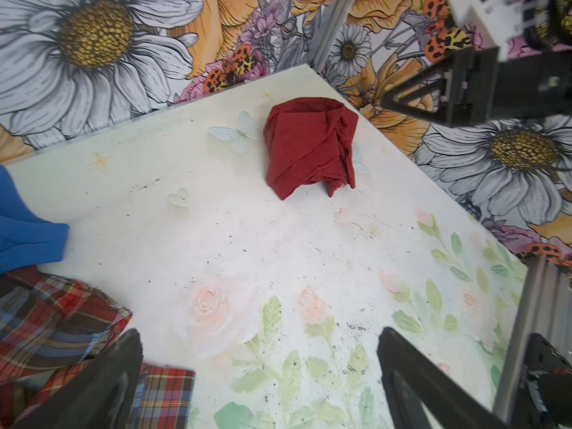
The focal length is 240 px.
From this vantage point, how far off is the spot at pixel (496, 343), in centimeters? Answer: 46.4 cm
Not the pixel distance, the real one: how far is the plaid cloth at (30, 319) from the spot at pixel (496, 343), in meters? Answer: 0.678 m
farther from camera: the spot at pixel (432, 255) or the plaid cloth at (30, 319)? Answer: the spot at pixel (432, 255)
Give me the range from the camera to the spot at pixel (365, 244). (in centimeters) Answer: 46.1 cm
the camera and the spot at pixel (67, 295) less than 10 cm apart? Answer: no
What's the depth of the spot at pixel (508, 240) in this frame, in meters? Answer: 0.657 m
